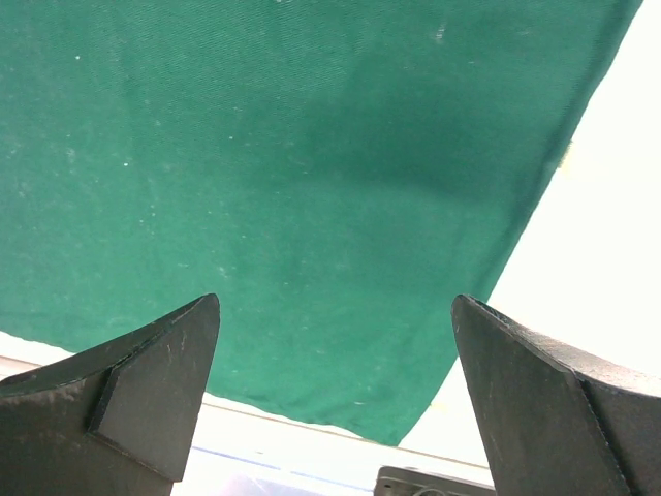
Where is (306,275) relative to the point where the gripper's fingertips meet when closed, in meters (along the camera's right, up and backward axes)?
(-0.016, 0.006, -0.073)

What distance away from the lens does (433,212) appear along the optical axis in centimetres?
18.5

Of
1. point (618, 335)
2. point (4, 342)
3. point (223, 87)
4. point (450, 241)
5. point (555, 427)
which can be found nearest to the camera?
point (555, 427)

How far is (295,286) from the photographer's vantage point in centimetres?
22.9

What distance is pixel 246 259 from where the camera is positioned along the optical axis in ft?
0.734

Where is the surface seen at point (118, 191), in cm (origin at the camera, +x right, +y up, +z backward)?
(-11.5, 3.3, -21.0)

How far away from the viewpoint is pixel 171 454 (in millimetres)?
108

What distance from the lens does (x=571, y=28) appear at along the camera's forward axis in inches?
5.25

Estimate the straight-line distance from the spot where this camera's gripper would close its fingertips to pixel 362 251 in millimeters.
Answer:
61

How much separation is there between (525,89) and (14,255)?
1.004 ft

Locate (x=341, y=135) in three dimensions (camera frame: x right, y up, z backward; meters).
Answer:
(0.001, 0.050, -0.171)

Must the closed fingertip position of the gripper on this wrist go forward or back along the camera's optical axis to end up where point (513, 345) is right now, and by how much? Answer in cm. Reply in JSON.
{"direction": "back", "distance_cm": 5.1}

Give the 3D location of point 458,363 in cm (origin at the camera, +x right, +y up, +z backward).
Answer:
(7.3, -6.7, -25.0)

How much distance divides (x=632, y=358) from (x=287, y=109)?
0.223 meters

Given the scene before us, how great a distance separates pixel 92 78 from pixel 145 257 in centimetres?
10.1

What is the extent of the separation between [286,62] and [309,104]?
18 mm

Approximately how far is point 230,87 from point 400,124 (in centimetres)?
7.1

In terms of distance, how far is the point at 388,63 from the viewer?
0.495ft

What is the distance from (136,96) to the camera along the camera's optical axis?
0.578 ft

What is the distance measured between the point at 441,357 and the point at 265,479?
263mm

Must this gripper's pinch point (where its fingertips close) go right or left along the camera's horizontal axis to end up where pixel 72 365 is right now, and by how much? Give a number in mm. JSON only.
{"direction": "left", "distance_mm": 54}

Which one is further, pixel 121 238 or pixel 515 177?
pixel 121 238

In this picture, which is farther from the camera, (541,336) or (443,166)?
(443,166)

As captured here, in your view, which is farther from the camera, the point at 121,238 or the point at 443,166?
the point at 121,238

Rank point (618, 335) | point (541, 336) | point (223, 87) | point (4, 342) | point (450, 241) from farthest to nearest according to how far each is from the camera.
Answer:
point (4, 342)
point (618, 335)
point (450, 241)
point (223, 87)
point (541, 336)

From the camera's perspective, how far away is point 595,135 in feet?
0.510

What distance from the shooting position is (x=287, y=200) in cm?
19.5
